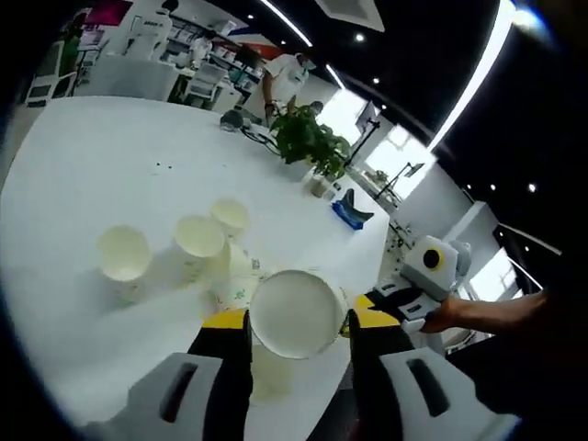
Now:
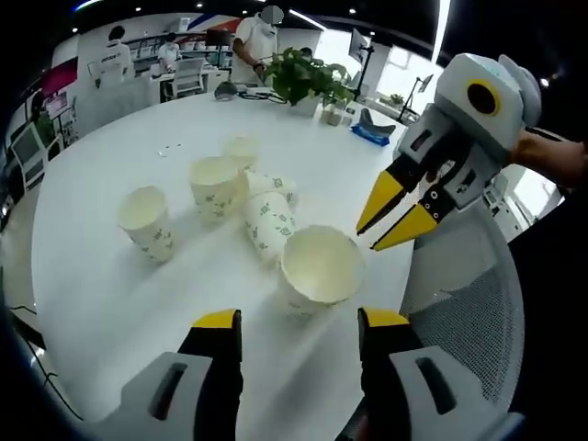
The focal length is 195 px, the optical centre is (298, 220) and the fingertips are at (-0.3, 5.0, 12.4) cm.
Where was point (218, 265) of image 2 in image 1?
[182, 324]
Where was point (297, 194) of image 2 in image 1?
[268, 277]
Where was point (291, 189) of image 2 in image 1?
[267, 273]
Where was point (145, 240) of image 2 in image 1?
[121, 286]
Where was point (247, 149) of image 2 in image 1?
[237, 221]
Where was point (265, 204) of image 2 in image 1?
[242, 290]
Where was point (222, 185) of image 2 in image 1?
[204, 258]
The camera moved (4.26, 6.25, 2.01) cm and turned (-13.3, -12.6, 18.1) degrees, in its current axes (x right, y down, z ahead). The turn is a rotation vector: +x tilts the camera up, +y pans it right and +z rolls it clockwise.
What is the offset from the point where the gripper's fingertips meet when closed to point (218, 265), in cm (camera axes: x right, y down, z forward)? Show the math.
Match in image 1: (182, 324)
Lens distortion: too large to triangulate
Estimated depth ~ 23.5 cm
Right of the camera ~ -10.5 cm
Down from the camera ~ 6.0 cm
From the fingertips = (right, down, depth) - fingertips = (-10.5, 6.0, 23.5) - (-0.3, 5.0, 12.4) = (-10.2, 1.0, 11.1) cm
Between the fingers? no
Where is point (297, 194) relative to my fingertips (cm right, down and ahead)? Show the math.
Match in image 1: (268, 277)
Lens distortion: too large to triangulate
Estimated depth ~ 30.7 cm
Right of the camera = (x - centre x) * depth / focal length = (297 - 298) * 30.7 / 195 = -0.2 cm
Down from the camera = (y - centre y) * depth / focal length = (194 - 220) * 30.7 / 195 = -4.1 cm
From the fingertips = (right, down, depth) - fingertips = (-0.2, -4.1, 30.7) - (-0.3, 5.0, 12.4) = (0.1, -9.1, 18.3) cm
Between the fingers? no
